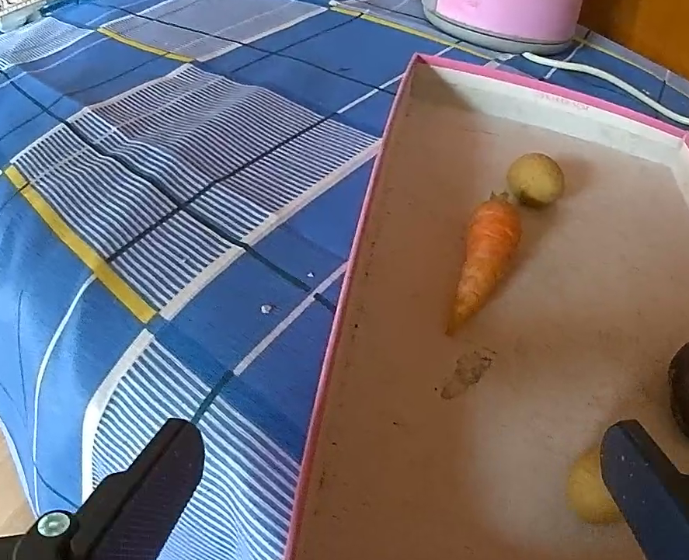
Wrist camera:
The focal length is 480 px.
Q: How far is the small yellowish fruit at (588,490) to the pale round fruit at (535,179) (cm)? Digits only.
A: 14.0
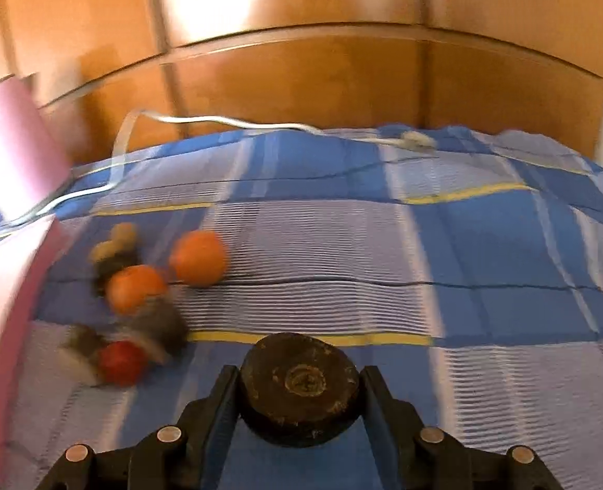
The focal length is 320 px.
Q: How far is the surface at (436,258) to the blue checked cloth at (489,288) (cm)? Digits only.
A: 4.5
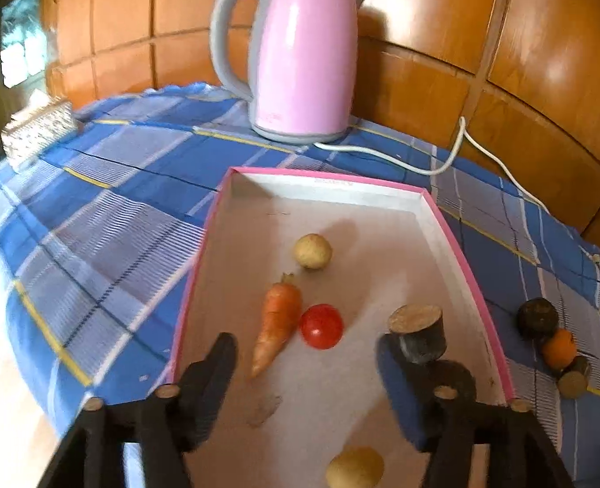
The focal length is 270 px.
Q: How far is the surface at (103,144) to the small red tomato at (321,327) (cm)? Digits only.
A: 46.0
